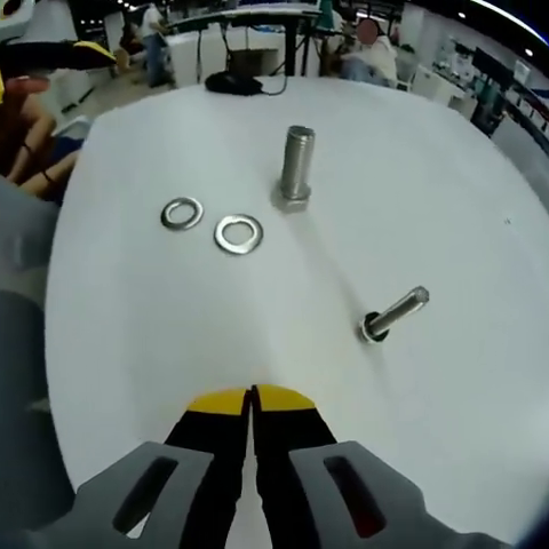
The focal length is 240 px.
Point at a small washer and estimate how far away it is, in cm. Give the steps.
Pixel: (244, 248)
Endpoints: (214, 234), (262, 234)
Span in pixels = 262 - 214 = 48 px
True span: about 3.6 cm
Depth = focal length * true span / span in pixels = 240 * 3.6 / 48 = 18.0 cm
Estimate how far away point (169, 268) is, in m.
0.168
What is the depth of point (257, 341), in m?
0.141
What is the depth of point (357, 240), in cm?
17.4
